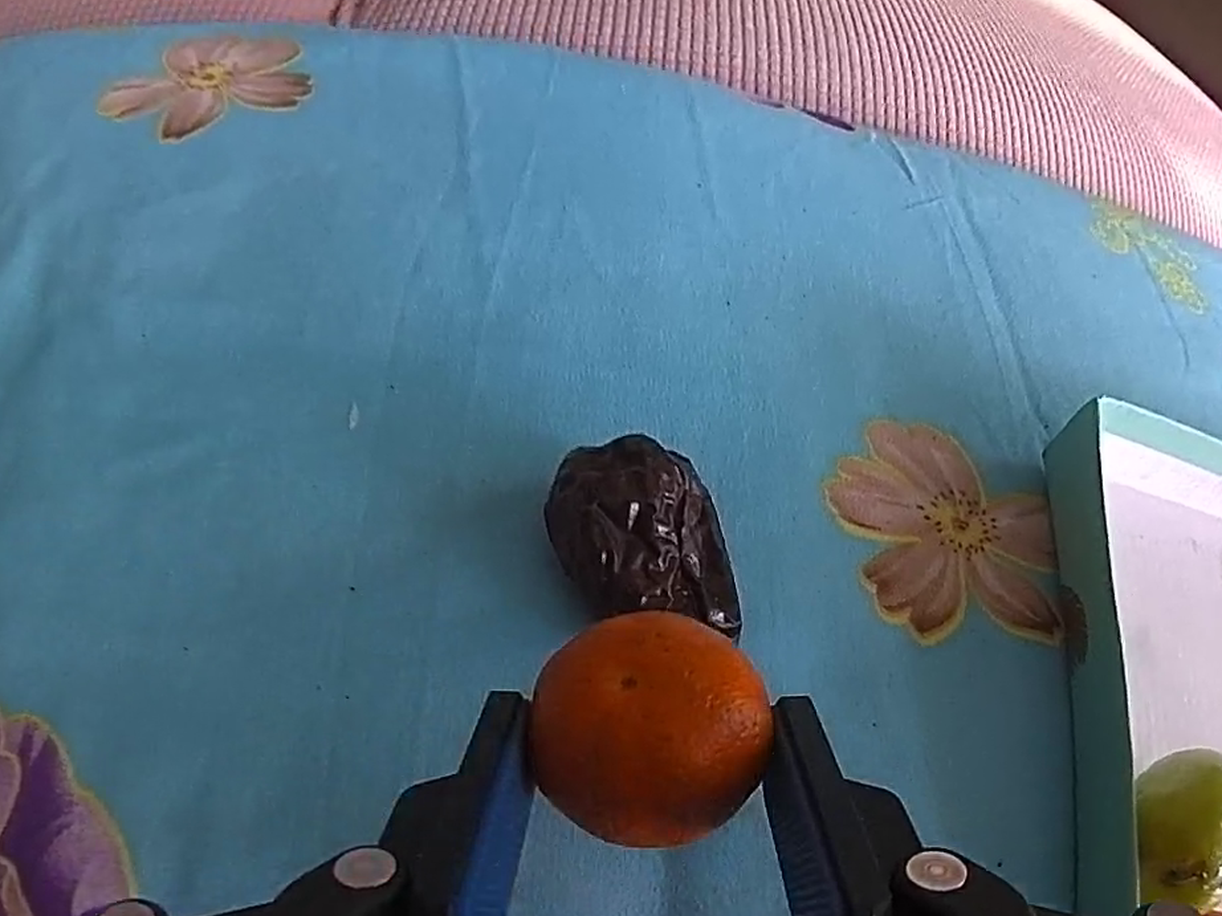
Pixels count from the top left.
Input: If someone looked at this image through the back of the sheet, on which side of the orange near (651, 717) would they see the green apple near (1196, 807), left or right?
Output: left
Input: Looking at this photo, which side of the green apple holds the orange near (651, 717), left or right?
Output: left
